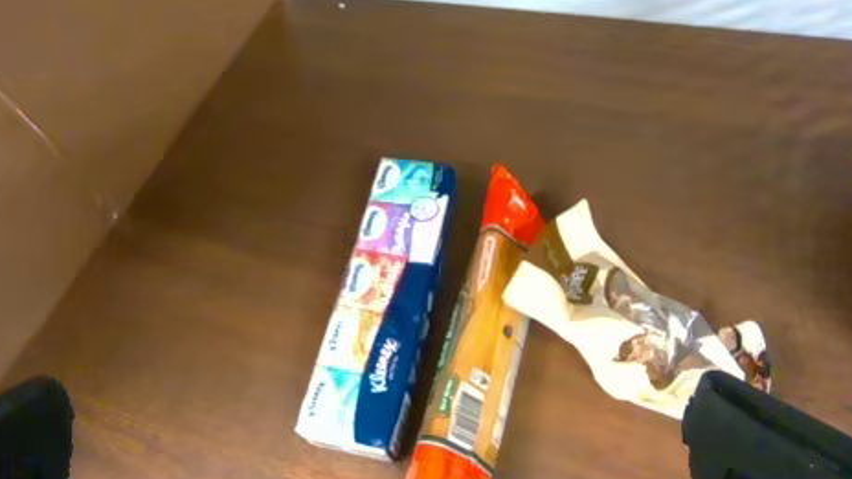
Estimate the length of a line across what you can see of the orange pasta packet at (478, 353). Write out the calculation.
Actual span ≈ 6.4 cm
Edges: (444, 344), (519, 364)
Apparent span = √((519 - 444)² + (364 - 344)²) = 78 px
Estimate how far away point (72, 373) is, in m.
0.57
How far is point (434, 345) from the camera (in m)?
0.52
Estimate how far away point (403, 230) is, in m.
0.54
